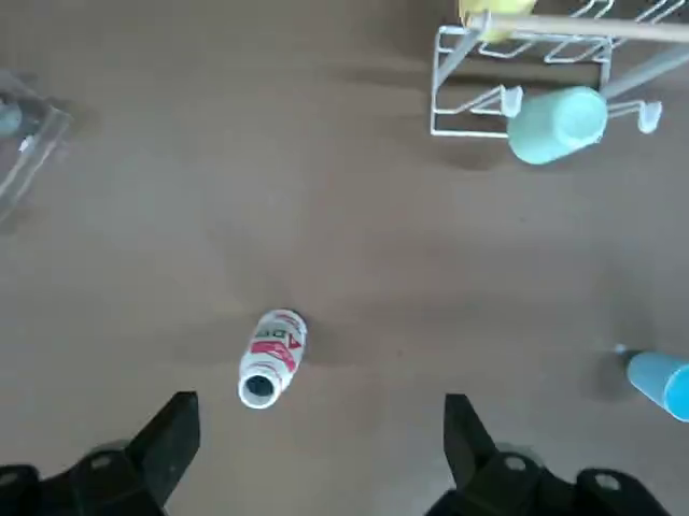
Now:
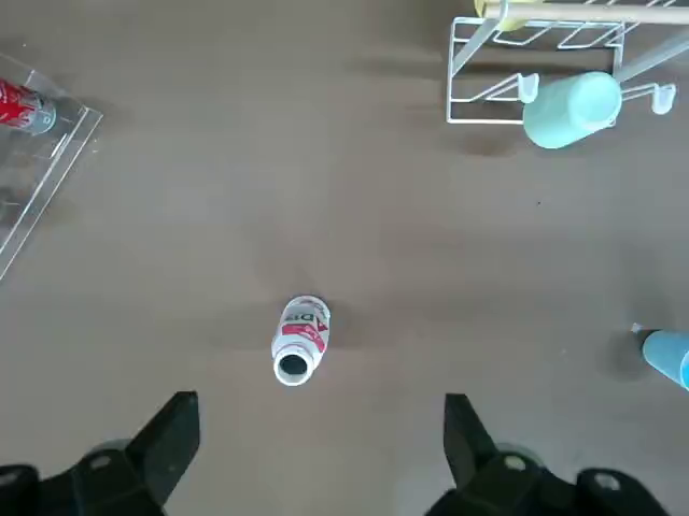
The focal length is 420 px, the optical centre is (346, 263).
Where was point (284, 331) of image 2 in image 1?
[253, 349]
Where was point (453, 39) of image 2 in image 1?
[438, 49]
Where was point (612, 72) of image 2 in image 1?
[598, 88]
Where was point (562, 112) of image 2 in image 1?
[547, 127]
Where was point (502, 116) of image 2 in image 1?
[487, 129]
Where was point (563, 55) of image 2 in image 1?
[550, 69]
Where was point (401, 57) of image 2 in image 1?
[384, 66]
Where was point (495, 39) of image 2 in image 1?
[481, 50]
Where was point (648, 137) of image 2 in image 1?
[635, 154]
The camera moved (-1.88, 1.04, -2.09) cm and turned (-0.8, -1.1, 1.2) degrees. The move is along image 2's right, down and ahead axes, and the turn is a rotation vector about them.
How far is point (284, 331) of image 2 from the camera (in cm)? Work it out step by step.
Same point in image 1: (253, 349)
Lens distortion: small
Without the rotation = (253, 349) rotated by (0.8, 1.1, -1.2) degrees = (263, 344)
Parallax in x = 263 - 284 = -21 px
Pixels from centre = 263 - 346 = -83 px
Depth = (focal length * move right - pixels from centre * move ahead) / parallax = (420 * (-1.88) - (-83) * (-2.09)) / (-21) = (-789.6 - 173.47) / (-21) = -963.07 / (-21) = 45.9 cm
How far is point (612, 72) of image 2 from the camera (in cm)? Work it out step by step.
Same point in image 1: (598, 88)
Lens distortion: small
Without the rotation = (598, 88) rotated by (0.8, 1.1, -1.2) degrees = (607, 74)
Parallax in x = 607 - 612 = -5 px, too small to triangulate
Depth ≈ 55.8 cm
